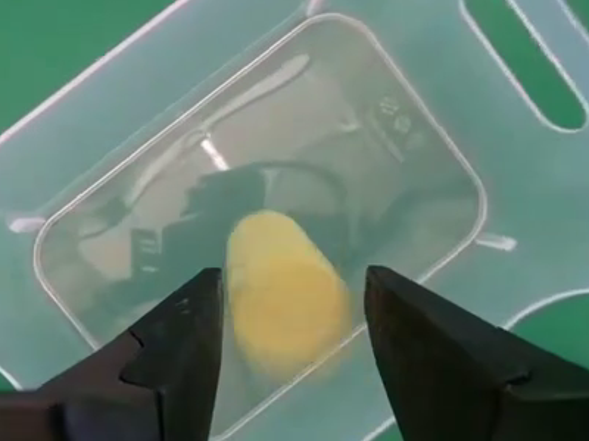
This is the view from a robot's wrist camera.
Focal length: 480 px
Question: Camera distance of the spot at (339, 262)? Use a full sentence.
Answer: The spot at (339, 262) has a depth from the camera of 206 mm.

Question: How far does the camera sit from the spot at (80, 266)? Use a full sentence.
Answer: The depth of the spot at (80, 266) is 188 mm.

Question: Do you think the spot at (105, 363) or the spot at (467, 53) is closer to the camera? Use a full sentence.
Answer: In this photo, of the spot at (105, 363) and the spot at (467, 53), the one closer to the camera is the spot at (105, 363).

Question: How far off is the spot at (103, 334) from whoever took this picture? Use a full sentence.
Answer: Measured from the camera, the spot at (103, 334) is 191 mm away.

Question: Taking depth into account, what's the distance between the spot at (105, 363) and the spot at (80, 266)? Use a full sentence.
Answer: The estimated distance from the spot at (80, 266) to the spot at (105, 363) is 141 mm.

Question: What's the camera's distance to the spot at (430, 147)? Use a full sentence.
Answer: The depth of the spot at (430, 147) is 211 mm.

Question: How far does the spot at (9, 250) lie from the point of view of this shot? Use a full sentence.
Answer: The depth of the spot at (9, 250) is 183 mm.

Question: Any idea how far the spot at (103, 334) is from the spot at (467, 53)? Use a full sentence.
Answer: From the spot at (103, 334) to the spot at (467, 53) it is 196 mm.

